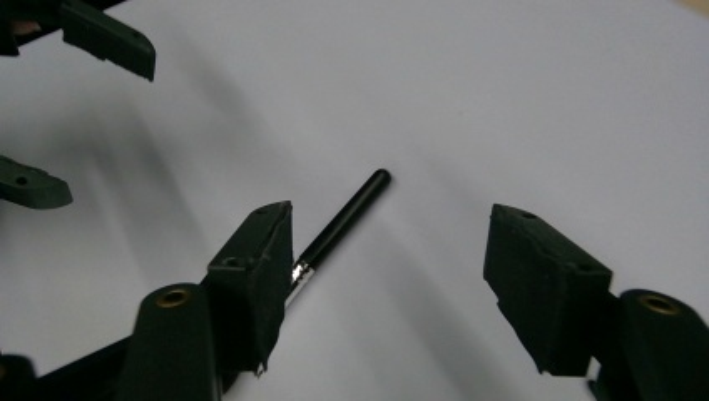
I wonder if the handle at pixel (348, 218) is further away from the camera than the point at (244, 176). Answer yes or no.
No
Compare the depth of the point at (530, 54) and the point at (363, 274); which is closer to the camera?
The point at (363, 274)
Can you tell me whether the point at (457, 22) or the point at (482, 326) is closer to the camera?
The point at (482, 326)
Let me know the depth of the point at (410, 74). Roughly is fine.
27 centimeters
